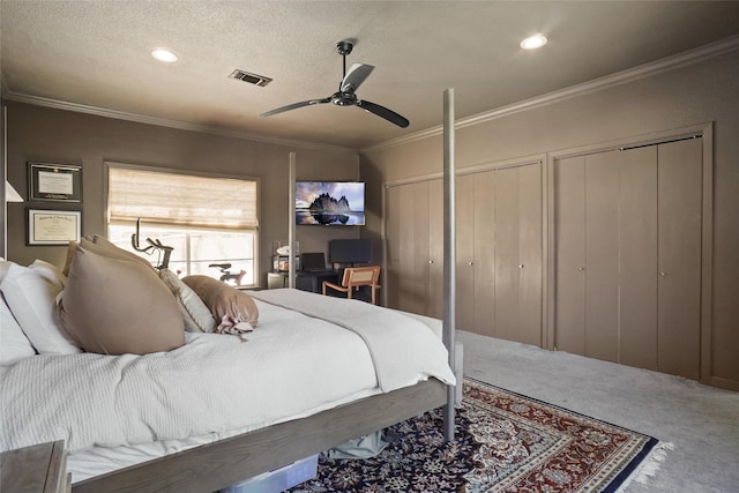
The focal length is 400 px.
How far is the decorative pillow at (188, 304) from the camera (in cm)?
189.9
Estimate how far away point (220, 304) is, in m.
1.902
